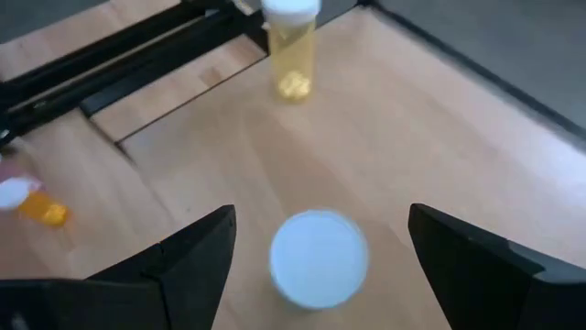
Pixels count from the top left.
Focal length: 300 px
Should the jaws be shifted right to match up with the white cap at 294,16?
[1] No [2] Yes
[1] No
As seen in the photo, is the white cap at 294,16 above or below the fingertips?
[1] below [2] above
[2] above
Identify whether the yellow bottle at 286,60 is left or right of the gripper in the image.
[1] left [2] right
[1] left
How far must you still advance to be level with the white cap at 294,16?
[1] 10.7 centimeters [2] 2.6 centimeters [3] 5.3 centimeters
[3] 5.3 centimeters
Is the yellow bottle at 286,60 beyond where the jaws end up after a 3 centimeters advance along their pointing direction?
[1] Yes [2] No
[1] Yes
